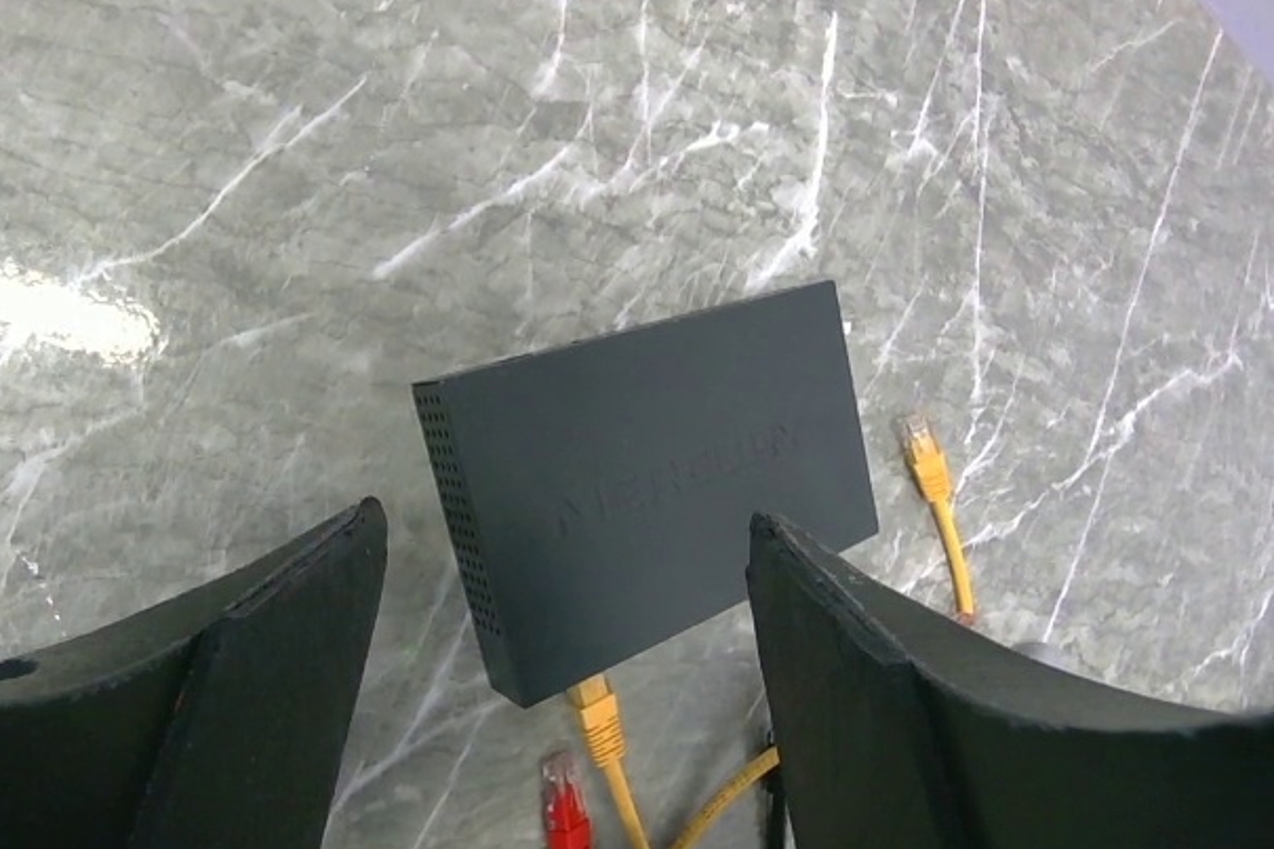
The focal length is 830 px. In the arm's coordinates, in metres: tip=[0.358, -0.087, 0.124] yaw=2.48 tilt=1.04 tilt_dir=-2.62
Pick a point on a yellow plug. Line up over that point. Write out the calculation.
Yellow plug: pixel (925, 460)
Where the gripper would land: (376, 500)
Error right in the image ≈ 0.234 m
Error up in the image ≈ 0.015 m
Image right, in the arm's axes = (cos(yaw), sin(yaw)) = (cos(2.48), sin(2.48)) = (-0.789, 0.614)
Image up, in the arm's axes = (-sin(yaw), cos(yaw)) = (-0.614, -0.789)
Move = error right × image right + error up × image up = 0.234 × (-0.789, 0.614) + 0.015 × (-0.614, -0.789) = (-0.194, 0.132) m
Target = tip + move = (0.358, -0.087) + (-0.194, 0.132) = (0.164, 0.045) m
Distance to move = √((-0.194)² + 0.132²) = 0.235 m
Lined up before the move (within 0.02 m)? 0.235 ≥ 0.02, so no
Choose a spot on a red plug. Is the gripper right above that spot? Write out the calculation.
Red plug: pixel (565, 812)
Where the gripper would land: (376, 500)
Error right in the image ≈ 0.061 m
Error up in the image ≈ -0.101 m
Image right, in the arm's axes = (cos(yaw), sin(yaw)) = (cos(2.48), sin(2.48)) = (-0.789, 0.614)
Image up, in the arm's axes = (-sin(yaw), cos(yaw)) = (-0.614, -0.789)
Move = error right × image right + error up × image up = 0.061 × (-0.789, 0.614) + (-0.101) × (-0.614, -0.789) = (0.014, 0.117) m
Target = tip + move = (0.358, -0.087) + (0.014, 0.117) = (0.372, 0.030) m
Distance to move = √(0.014² + 0.117²) = 0.118 m
Lined up (within 0.02 m)? 0.118 ≥ 0.02, so no
